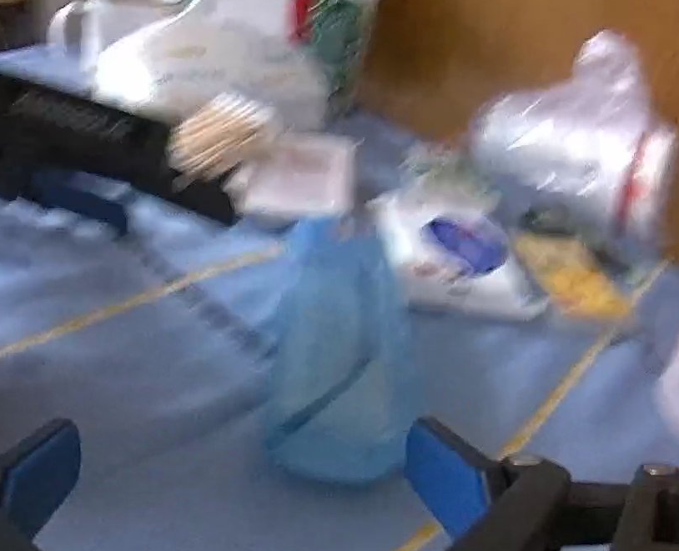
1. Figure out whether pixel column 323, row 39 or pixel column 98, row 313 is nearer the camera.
pixel column 98, row 313
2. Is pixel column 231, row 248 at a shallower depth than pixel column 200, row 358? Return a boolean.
false
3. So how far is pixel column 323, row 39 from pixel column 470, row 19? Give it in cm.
15.3
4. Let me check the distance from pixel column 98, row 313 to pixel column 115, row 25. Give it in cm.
31.9
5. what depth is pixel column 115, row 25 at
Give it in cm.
45.4
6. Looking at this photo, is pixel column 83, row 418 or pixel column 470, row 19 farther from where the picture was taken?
pixel column 470, row 19
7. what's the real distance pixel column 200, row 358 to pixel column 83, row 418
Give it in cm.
5.3
